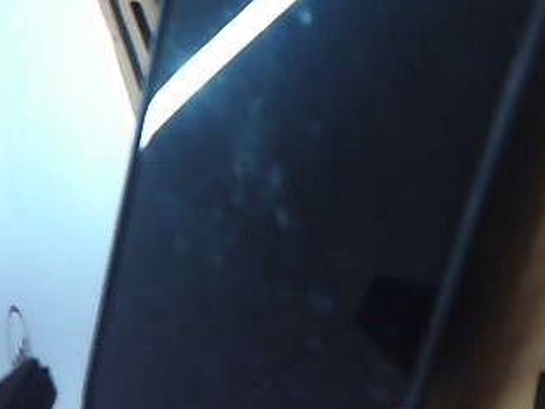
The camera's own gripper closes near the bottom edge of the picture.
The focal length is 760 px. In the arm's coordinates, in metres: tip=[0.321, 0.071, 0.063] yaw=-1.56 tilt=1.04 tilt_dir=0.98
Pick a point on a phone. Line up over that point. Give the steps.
Phone: at (377, 78)
Spot straight below the gripper: (372, 369)
Offset right in the image ≈ -0.001 m
Offset up in the image ≈ 0.039 m
Image right, in the arm's axes = (cos(yaw), sin(yaw)) = (cos(-1.56), sin(-1.56)) = (0.011, -1.000)
Image up, in the arm's axes = (-sin(yaw), cos(yaw)) = (1.000, 0.011)
Move = offset right × image right + offset up × image up = -0.001 × (0.011, -1.000) + 0.039 × (1.000, 0.011) = (0.039, 0.001) m
New position = tip + move = (0.321, 0.071) + (0.039, 0.001) = (0.360, 0.072) m
Distance to move = √(0.039² + 0.001²) = 0.039 m
Lined up before the move (within 0.02 m)? 0.039 ≥ 0.02, so no
